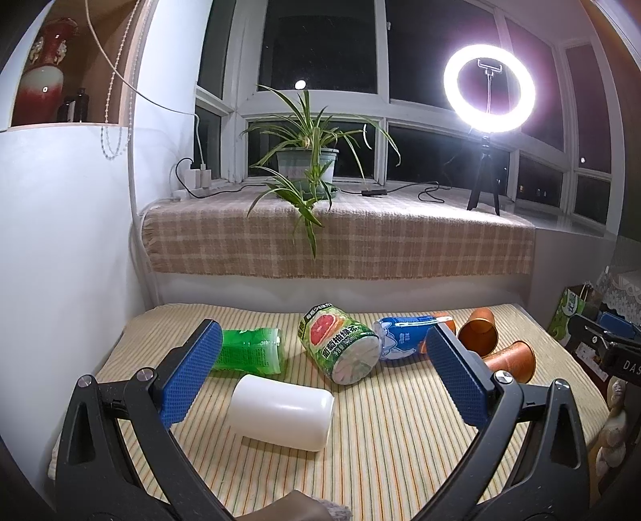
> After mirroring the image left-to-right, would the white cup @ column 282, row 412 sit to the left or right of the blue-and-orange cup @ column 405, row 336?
Right
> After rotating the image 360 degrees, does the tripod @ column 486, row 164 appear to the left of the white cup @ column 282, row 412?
No
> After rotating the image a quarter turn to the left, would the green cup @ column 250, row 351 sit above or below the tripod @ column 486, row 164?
Below
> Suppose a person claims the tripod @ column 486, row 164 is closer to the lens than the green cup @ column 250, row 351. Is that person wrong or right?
Wrong
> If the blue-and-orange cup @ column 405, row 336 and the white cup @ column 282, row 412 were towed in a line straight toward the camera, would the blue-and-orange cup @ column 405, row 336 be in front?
No
